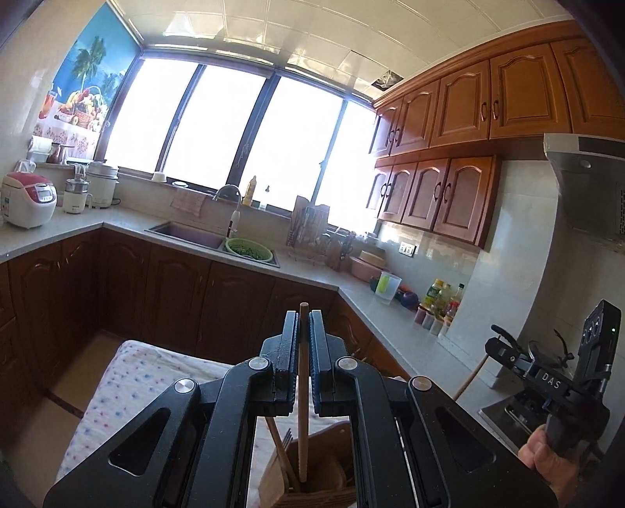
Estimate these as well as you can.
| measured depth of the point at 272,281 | 1.28 m |
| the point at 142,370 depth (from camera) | 0.38 m |
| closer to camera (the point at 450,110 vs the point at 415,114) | the point at 450,110 |
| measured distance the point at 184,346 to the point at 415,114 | 2.03 m |
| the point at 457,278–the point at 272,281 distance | 1.03 m |
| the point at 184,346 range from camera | 1.27 m |
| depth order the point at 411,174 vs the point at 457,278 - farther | the point at 411,174 |
